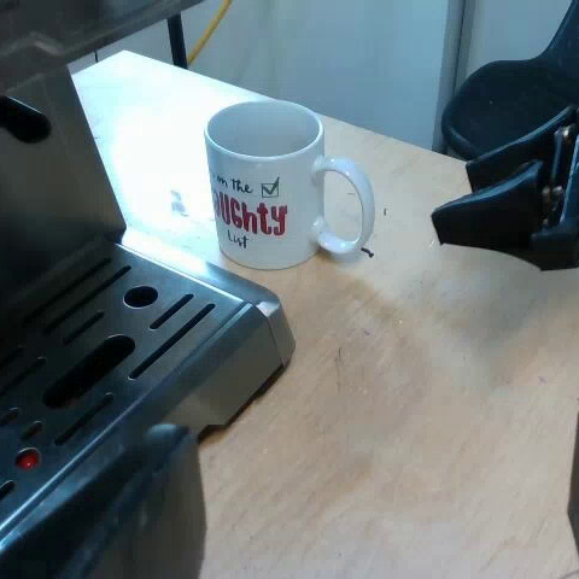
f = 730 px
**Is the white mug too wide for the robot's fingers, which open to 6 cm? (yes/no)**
Yes

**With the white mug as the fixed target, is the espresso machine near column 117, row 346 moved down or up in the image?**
Up

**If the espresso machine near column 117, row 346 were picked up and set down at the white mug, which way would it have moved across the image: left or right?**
Right

